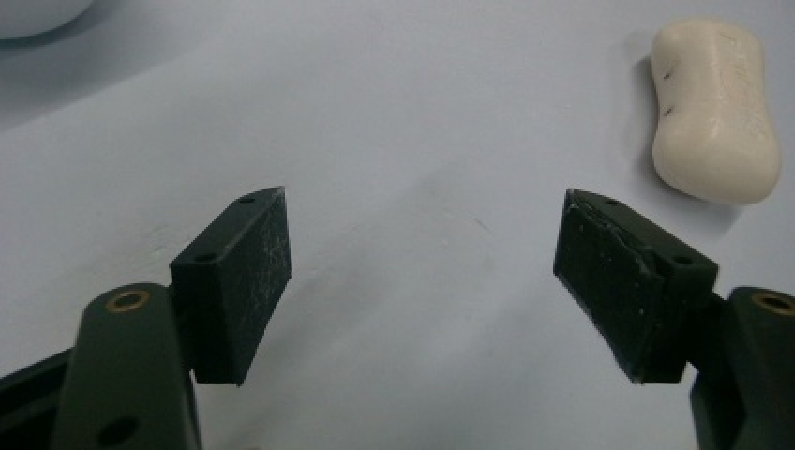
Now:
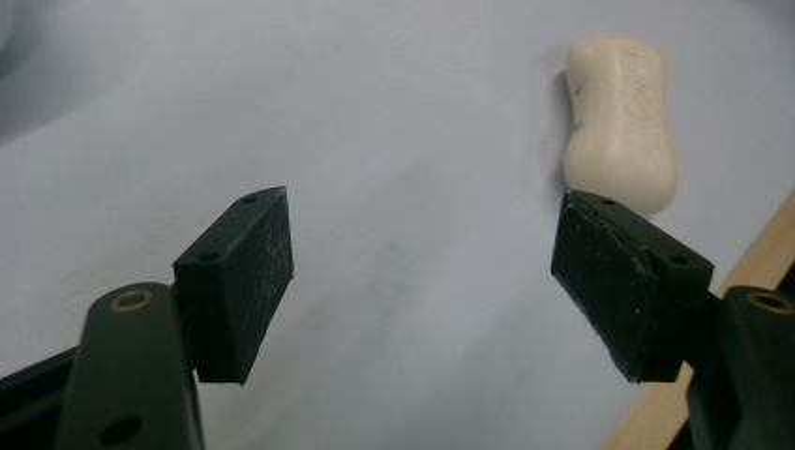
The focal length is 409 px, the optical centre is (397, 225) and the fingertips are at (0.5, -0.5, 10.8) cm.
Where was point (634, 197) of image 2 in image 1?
[735, 184]
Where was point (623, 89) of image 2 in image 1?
[723, 72]
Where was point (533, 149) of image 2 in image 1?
[617, 133]
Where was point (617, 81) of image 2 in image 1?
[717, 65]
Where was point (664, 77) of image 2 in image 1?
[762, 63]
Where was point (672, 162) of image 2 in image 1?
[776, 148]
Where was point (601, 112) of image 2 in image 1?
[698, 95]
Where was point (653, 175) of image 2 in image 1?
[757, 161]
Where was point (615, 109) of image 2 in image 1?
[716, 93]
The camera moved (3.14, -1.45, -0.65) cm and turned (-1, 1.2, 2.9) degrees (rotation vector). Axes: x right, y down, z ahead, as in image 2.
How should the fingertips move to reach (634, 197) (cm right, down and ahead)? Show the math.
Match in image 1: (735, 184)
Lens distortion: small
Without the rotation = (735, 184) rotated by (1, -1.2, -2.9) degrees = (719, 161)
Shift in x = 719 − 634 = 85 px
Pixels from centre = 719 − 397 = 322 px
Depth = (focal length × move right − pixels from centre × move ahead) / shift = (409 × 3.14 − 322 × (-0.65)) / 85 = (1284.26 − (-209.3)) / 85 = 1493.56 / 85 = 17.6 cm
Right of the camera = (x − centre x) × depth / focal length = (634 − 397) × 17.6 / 409 = 10.2 cm
Down from the camera = (y − centre y) × depth / focal length = (197 − 225) × 17.6 / 409 = -1.2 cm
From the fingertips = (right, down, depth) − fingertips = (10.2, -1.2, 17.6) − (0.5, -0.5, 10.8) = (9.7, -0.7, 6.8) cm
Is that point where the fingertips would close? no
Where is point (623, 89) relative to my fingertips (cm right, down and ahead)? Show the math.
Match in image 1: (723, 72)
Lens distortion: small
Without the rotation = (723, 72) rotated by (1, -1.2, -2.9) degrees = (703, 50)
Shift in x = 703 − 623 = 80 px
Pixels from centre = 703 − 397 = 306 px
Depth = (focal length × move right − pixels from centre × move ahead) / shift = (409 × 3.14 − 306 × (-0.65)) / 80 = (1284.26 − (-198.9)) / 80 = 1483.16 / 80 = 18.5 cm
Right of the camera = (x − centre x) × depth / focal length = (623 − 397) × 18.5 / 409 = 10.2 cm
Down from the camera = (y − centre y) × depth / focal length = (89 − 225) × 18.5 / 409 = -6.2 cm
From the fingertips = (right, down, depth) − fingertips = (10.2, -6.2, 18.5) − (0.5, -0.5, 10.8) = (9.7, -5.7, 7.7) cm
Is that point where the fingertips would close? no
